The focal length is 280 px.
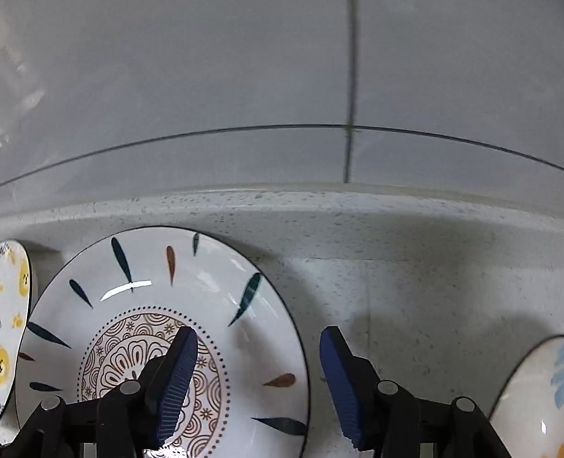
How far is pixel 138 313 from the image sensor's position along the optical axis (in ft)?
0.555

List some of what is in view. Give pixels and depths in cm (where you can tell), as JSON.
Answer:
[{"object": "mandala plate", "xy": [123, 353], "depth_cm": 15.2}, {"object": "pale speckled stone counter", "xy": [414, 274], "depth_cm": 16.9}, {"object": "leaf-and-flower bowl", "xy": [551, 434]}]

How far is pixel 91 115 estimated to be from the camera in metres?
0.131

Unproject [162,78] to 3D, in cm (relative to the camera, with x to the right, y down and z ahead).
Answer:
(-5.6, -7.7, 11.6)

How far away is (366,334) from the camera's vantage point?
0.494ft

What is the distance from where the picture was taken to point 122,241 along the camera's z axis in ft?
0.589

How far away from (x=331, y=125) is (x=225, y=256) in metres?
0.093

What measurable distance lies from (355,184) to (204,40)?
4.46 inches

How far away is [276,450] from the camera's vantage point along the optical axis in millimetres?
110

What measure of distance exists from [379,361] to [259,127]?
0.144 metres

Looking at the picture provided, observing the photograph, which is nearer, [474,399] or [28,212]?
[474,399]

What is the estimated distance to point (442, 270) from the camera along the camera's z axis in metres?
0.168

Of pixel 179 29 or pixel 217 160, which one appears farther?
pixel 217 160

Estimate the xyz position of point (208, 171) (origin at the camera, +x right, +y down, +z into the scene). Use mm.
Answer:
(-45, -37, 170)

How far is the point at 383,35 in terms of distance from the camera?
91 millimetres

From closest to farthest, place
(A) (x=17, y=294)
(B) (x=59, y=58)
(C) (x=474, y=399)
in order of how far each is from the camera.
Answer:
(B) (x=59, y=58) < (C) (x=474, y=399) < (A) (x=17, y=294)

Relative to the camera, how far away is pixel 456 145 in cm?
12.9

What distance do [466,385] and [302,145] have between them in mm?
171
